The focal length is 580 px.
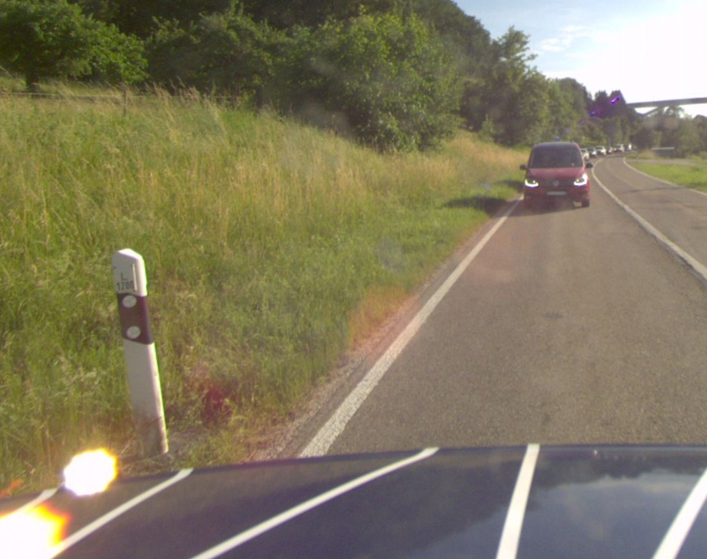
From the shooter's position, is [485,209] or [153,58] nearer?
[485,209]

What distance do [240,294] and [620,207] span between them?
36.6 ft

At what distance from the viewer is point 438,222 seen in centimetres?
1229

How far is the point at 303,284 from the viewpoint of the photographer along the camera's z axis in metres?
7.19

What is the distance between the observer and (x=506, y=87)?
182 ft

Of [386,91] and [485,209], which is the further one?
[386,91]

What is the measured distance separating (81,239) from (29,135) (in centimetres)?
362

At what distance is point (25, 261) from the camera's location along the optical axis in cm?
682

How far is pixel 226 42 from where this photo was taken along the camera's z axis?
1490 inches

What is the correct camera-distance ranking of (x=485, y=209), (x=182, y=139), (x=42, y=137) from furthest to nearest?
(x=485, y=209), (x=182, y=139), (x=42, y=137)

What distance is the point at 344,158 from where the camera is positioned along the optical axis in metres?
16.2

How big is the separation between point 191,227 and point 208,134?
6842 millimetres

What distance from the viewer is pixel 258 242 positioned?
8.20 meters

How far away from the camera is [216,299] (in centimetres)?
684

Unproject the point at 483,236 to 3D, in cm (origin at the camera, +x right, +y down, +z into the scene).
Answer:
(254, -76, 1139)

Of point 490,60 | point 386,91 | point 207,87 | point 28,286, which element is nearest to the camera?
point 28,286

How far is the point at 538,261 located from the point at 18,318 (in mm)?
5913

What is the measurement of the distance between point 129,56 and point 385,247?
2785 cm

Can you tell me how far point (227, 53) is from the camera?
39639 mm

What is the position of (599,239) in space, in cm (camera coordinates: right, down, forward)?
(435, -58, 985)

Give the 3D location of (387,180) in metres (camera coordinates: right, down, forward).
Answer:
(0.89, -2.47, 15.13)

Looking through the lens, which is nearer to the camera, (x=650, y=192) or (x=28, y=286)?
(x=28, y=286)

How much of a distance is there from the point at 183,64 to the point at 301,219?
3249cm
